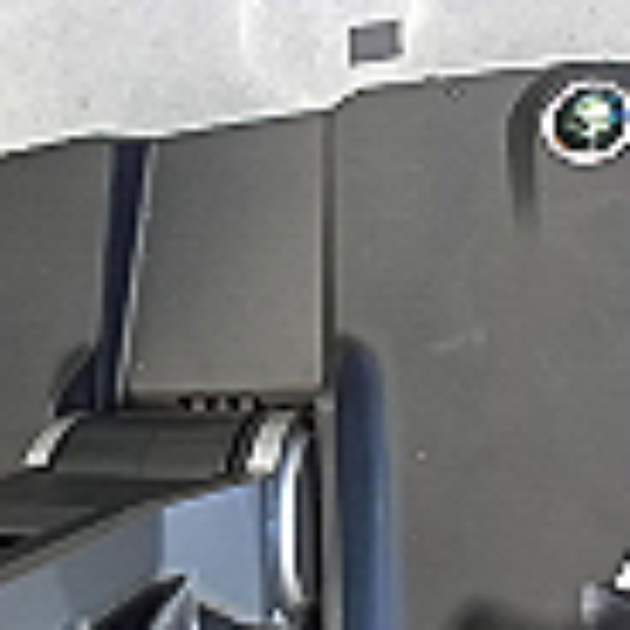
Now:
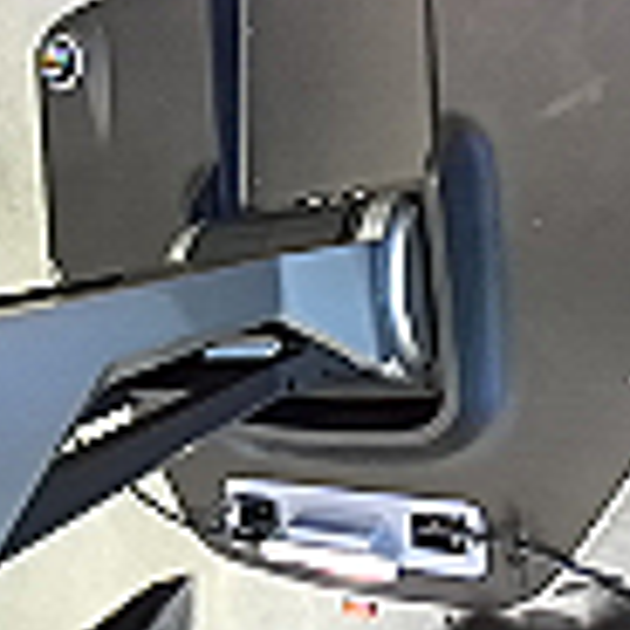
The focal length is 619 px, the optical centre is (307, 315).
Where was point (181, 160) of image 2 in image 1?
[57, 337]
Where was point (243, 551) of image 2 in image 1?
out of view
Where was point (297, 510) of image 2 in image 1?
out of view
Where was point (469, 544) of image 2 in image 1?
out of view
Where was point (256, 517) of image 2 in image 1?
out of view
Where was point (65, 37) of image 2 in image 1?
out of view
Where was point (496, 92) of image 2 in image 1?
[390, 322]
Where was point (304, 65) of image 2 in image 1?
[202, 258]
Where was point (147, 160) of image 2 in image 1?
[18, 331]
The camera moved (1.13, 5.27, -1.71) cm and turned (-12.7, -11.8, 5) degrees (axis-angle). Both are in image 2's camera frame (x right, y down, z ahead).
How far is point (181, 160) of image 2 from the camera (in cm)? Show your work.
In image 1: (57, 337)
Lens distortion: small
Without the rotation = (57, 337) rotated by (12.7, 11.8, -5) degrees = (191, 216)
Disparity in y = 216 − 160 = 56 px
Pixels from centre = 216 − 315 = -99 px
Depth = (focal length × move down − pixels from centre × move ahead) / disparity = (619 × 5.27 − (-99) × (-1.71)) / 56 = (3262.13 − 169.29) / 56 = 3092.84 / 56 = 55.2 cm
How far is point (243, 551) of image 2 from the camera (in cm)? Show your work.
In image 1: out of view, so can't triangulate
Estimated depth ≈ 52.9 cm
